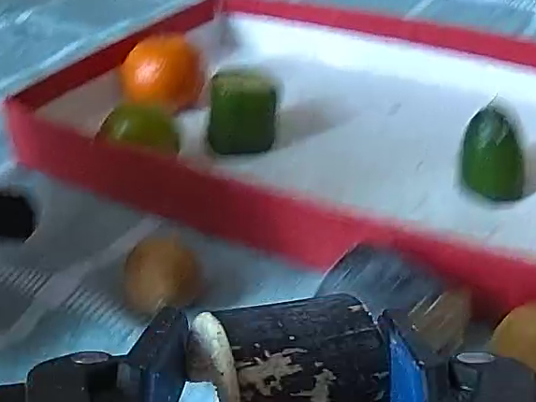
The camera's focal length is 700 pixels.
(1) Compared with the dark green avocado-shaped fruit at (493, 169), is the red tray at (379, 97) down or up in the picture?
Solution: Up.
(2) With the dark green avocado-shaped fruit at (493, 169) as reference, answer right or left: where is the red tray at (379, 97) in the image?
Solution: Left.
